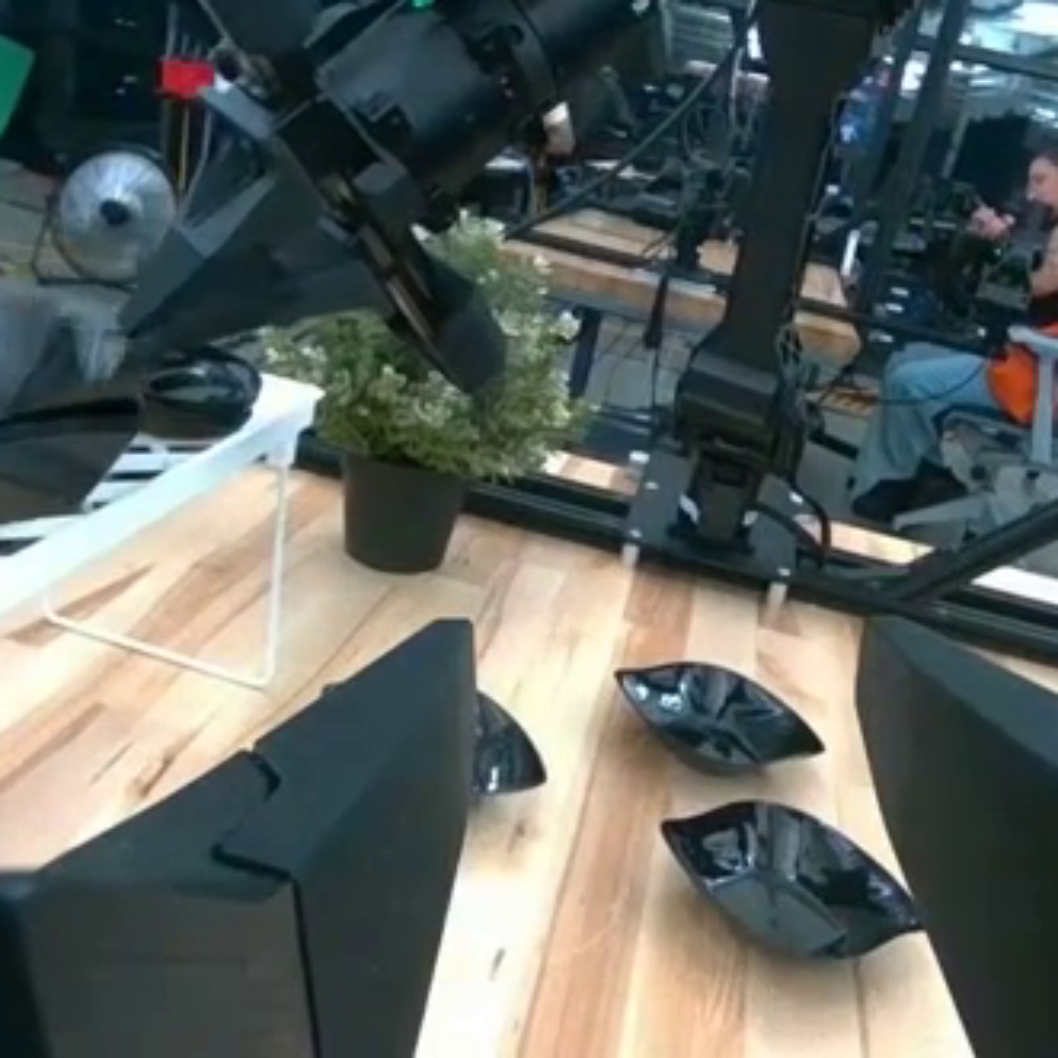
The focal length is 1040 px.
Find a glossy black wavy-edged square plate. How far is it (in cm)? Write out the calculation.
Location: (816, 902)
Edges: (709, 812), (872, 952)
Size in pixels = sqrt((872 - 709)**2 + (952 - 812)**2) = 215 px
Physical size ~ 8.7 cm
Depth = focal length * physical size / size in pixels = 1040 * 8.7 / 215 = 42.1 cm
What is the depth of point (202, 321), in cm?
32.6
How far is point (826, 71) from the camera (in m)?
0.60
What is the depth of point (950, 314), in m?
2.54
